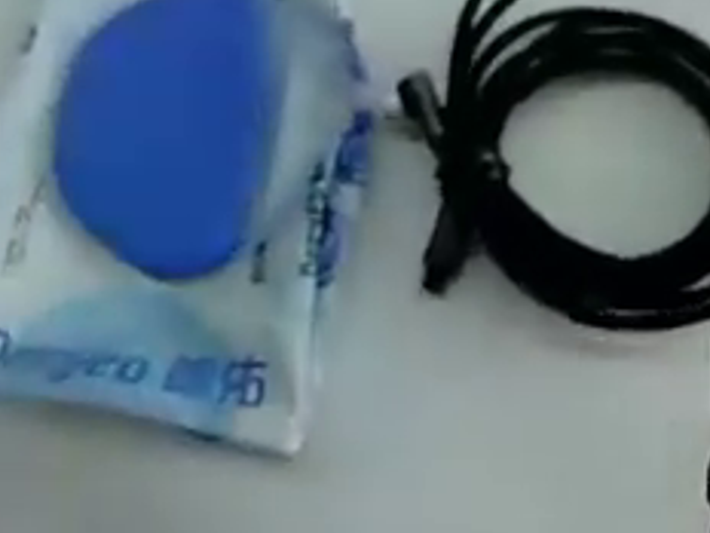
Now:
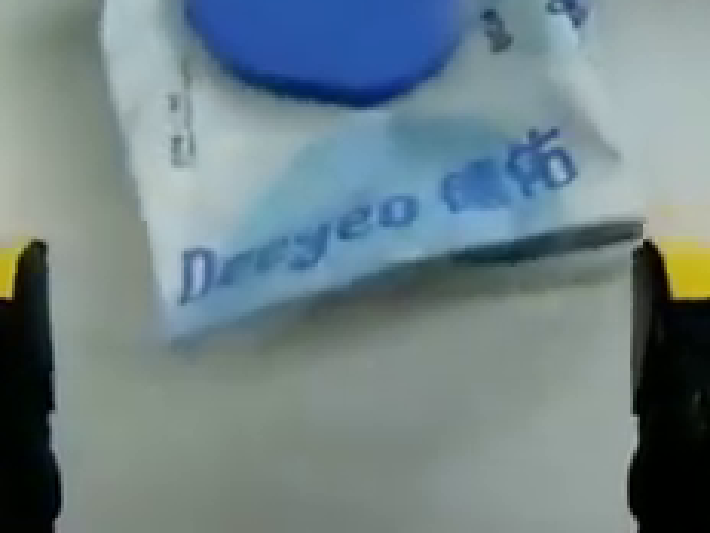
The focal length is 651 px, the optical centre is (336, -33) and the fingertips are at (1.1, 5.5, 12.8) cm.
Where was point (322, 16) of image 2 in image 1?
[140, 195]
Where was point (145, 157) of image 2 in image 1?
out of view
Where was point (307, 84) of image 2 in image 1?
[111, 243]
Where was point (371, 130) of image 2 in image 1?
[144, 297]
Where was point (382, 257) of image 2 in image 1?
[107, 398]
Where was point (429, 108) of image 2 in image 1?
[189, 301]
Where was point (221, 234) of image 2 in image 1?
[18, 326]
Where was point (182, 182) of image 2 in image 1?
[6, 275]
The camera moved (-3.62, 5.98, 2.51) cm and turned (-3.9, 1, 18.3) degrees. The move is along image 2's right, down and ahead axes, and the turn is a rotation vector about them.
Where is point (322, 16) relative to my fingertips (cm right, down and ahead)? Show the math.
Match in image 1: (140, 195)
Lens distortion: too large to triangulate
Depth by eye ≈ 15.9 cm
Right of the camera = (x - centre x) × depth / focal length = (322 - 336) × 15.9 / 651 = -0.3 cm
Down from the camera = (y - centre y) × depth / focal length = (16 - (-33)) × 15.9 / 651 = 1.2 cm
From the fingertips = (right, down, depth) - fingertips = (-0.3, 1.2, 15.9) - (1.1, 5.5, 12.8) = (-1.4, -4.3, 3.1) cm
Would the fingertips close on that exact spot? no
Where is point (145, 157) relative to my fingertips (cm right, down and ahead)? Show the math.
Match in image 1: out of view, so can't triangulate
Depth by eye ≈ 14.9 cm
Right of the camera ≈ -4.7 cm
Down from the camera ≈ 4.6 cm
From the fingertips = (right, down, depth) - fingertips = (-4.7, 4.6, 14.9) - (1.1, 5.5, 12.8) = (-5.8, -0.9, 2.1) cm
Would the fingertips close on that exact spot? no
